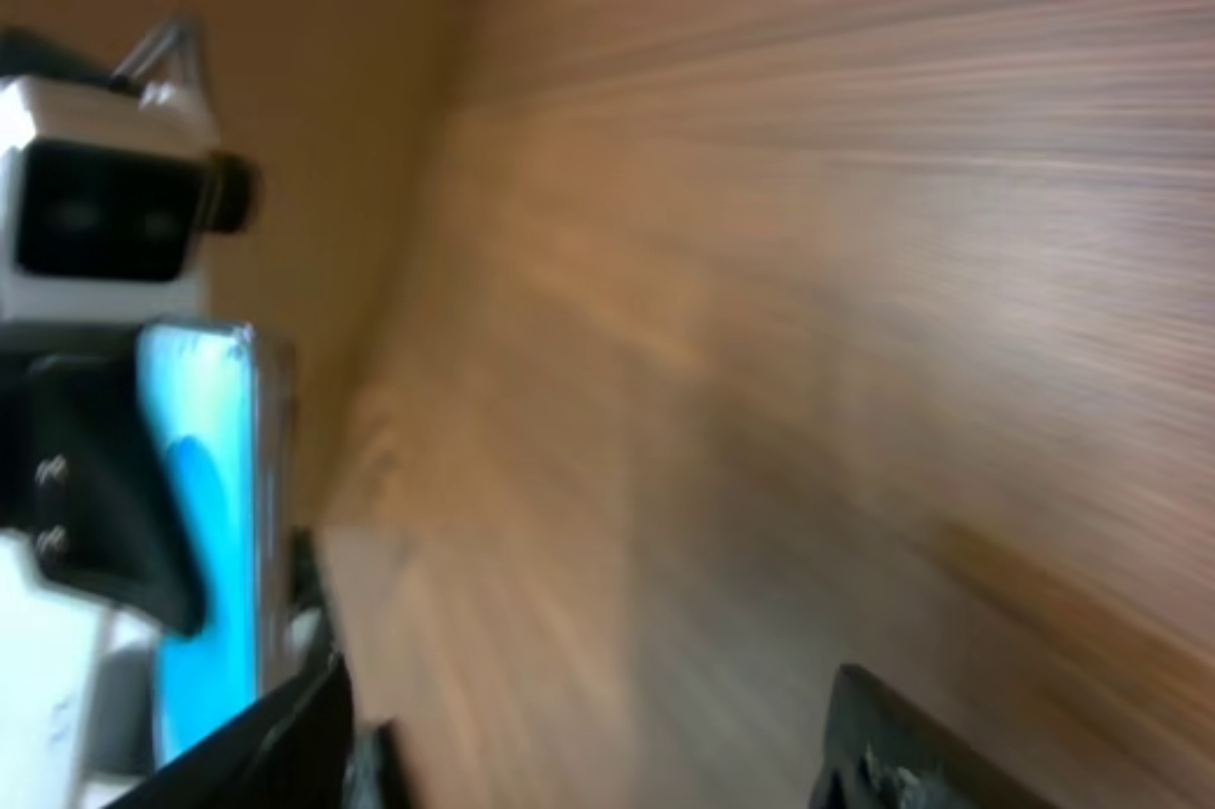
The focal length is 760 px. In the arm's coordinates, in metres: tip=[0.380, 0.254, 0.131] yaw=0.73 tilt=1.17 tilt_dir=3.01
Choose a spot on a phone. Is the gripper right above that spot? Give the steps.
Phone: pixel (212, 374)
Going straight down, the gripper lands at: (1118, 698)
Gap right in the image ≈ -0.079 m
Gap up in the image ≈ 0.062 m
Image right, in the arm's axes = (cos(yaw), sin(yaw)) = (cos(0.73), sin(0.73)) = (0.745, 0.667)
Image up, in the arm's axes = (-sin(yaw), cos(yaw)) = (-0.667, 0.745)
Move = gap right × image right + gap up × image up = -0.079 × (0.745, 0.667) + 0.062 × (-0.667, 0.745) = (-0.100, -0.007) m
New position = tip + move = (0.380, 0.254) + (-0.100, -0.007) = (0.280, 0.247) m
Distance to move = √((-0.100)² + (-0.007)²) = 0.100 m
Lined up (within 0.02 m)? 0.100 ≥ 0.02, so no
